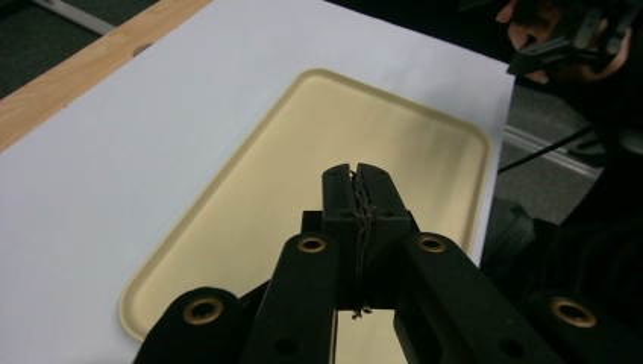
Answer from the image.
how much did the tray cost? can't tell from the photo
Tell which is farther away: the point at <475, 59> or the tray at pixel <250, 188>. the point at <475, 59>
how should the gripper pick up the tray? pinch its raised rim and keep it level
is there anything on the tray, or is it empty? the tray looks empty, with nothing resting on it.
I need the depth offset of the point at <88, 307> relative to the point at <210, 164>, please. about -0.094 meters
